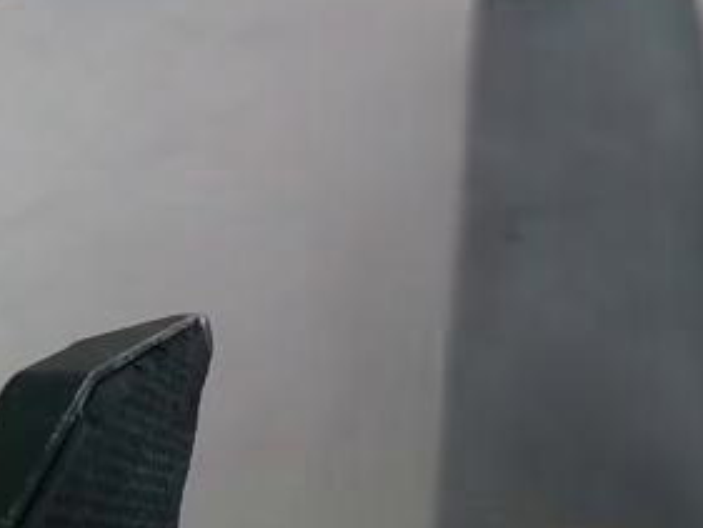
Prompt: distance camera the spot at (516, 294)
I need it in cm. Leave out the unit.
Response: 21.2

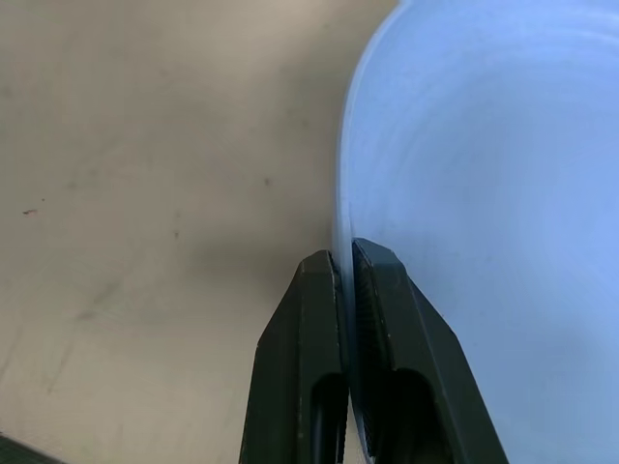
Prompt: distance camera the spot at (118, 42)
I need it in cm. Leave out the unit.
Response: 12.3

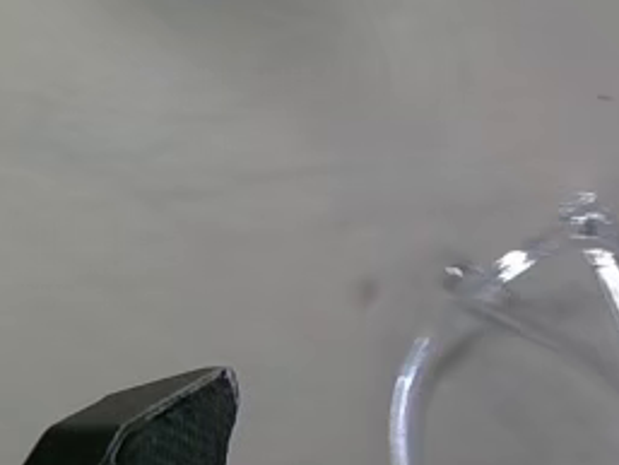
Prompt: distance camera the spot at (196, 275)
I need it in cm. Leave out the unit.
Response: 15.6

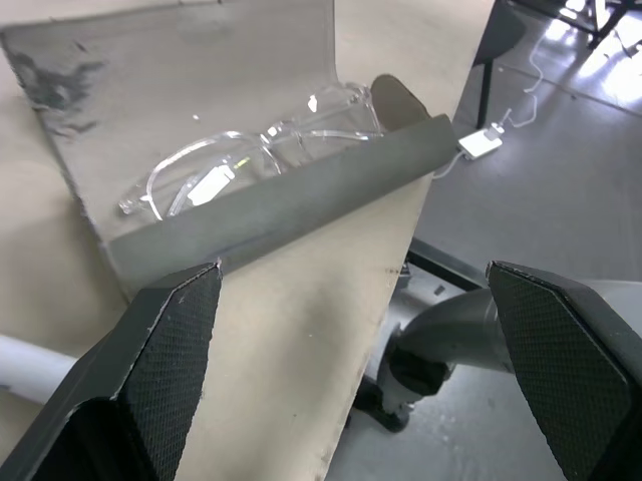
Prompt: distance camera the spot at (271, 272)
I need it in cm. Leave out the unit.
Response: 15.3

